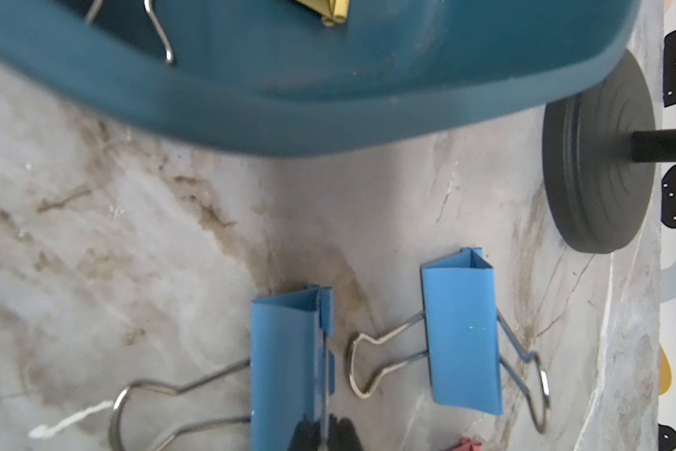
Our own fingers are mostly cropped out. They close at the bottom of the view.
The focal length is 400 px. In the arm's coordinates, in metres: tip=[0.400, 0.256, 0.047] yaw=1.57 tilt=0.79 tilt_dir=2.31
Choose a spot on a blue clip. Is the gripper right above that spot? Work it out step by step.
Blue clip: pixel (460, 314)
Where the gripper would land: (315, 430)
Error right in the picture ≈ 0.068 m
Error up in the picture ≈ 0.017 m
Picture right, in the arm's axes = (cos(yaw), sin(yaw)) = (cos(1.57), sin(1.57)) = (0.001, 1.000)
Picture up, in the arm's axes = (-sin(yaw), cos(yaw)) = (-1.000, 0.001)
Move = error right * picture right + error up * picture up = 0.068 * (0.001, 1.000) + 0.017 * (-1.000, 0.001) = (-0.017, 0.068) m
Target = tip + move = (0.400, 0.256) + (-0.017, 0.068) = (0.383, 0.324) m
Length of the move = sqrt((-0.017)^2 + 0.068^2) = 0.070 m
Lined up (within 0.02 m)? 0.070 >= 0.02, so no
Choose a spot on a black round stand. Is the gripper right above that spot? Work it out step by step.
Black round stand: pixel (603, 145)
Where the gripper would land: (315, 430)
Error right in the picture ≈ 0.181 m
Error up in the picture ≈ 0.087 m
Picture right, in the arm's axes = (cos(yaw), sin(yaw)) = (cos(1.57), sin(1.57)) = (0.001, 1.000)
Picture up, in the arm's axes = (-sin(yaw), cos(yaw)) = (-1.000, 0.001)
Move = error right * picture right + error up * picture up = 0.181 * (0.001, 1.000) + 0.087 * (-1.000, 0.001) = (-0.087, 0.181) m
Target = tip + move = (0.400, 0.256) + (-0.087, 0.181) = (0.313, 0.437) m
Length of the move = sqrt((-0.087)^2 + 0.181^2) = 0.201 m
Lined up (within 0.02 m)? 0.201 >= 0.02, so no
